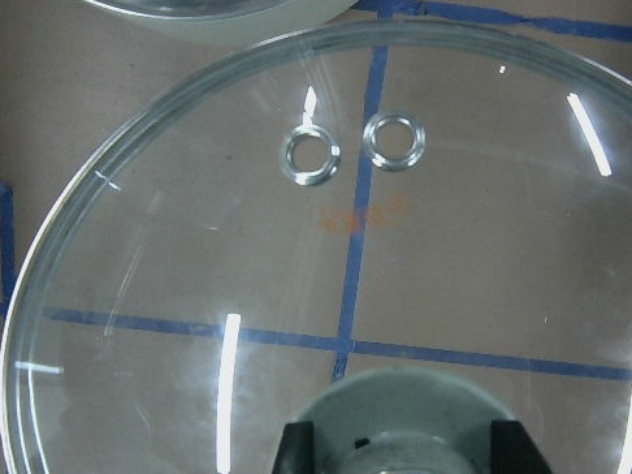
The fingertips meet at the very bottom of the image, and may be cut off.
the lid at (451, 198) left or right of hand:
right
jaw tips to the lid at (451, 198) forward along the approach axis:
10 inches
